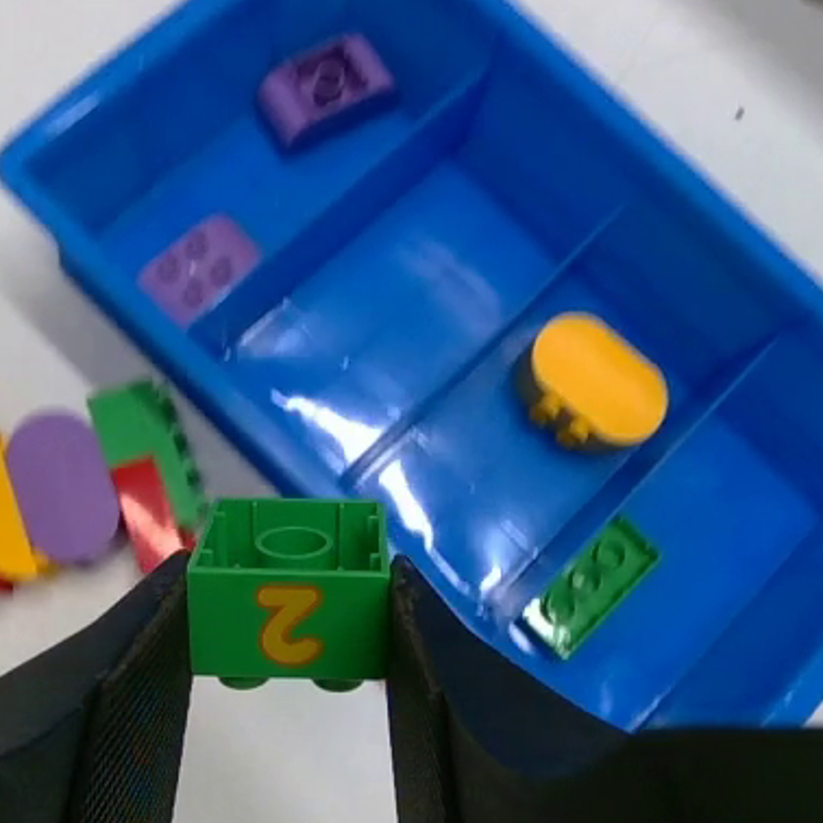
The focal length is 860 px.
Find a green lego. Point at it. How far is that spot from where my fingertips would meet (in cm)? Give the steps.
Where the fingertips would meet: pixel (290, 576), depth: about 14.9 cm
Green lego: pixel (290, 575), depth: about 13.0 cm
Ahead = object depth - fingertip depth = 13.0 - 14.9 = -1.9 cm
Right of the fingertips: about 0.1 cm
Down from the fingertips: about -0.2 cm
Total distance = sqrt(ahead^2 + right^2 + down^2) = sqrt((-1.9)^2 + 0.1^2 + (-0.2)^2) = 1.9 cm
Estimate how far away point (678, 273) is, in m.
0.361
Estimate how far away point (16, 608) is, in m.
0.364
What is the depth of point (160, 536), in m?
0.342
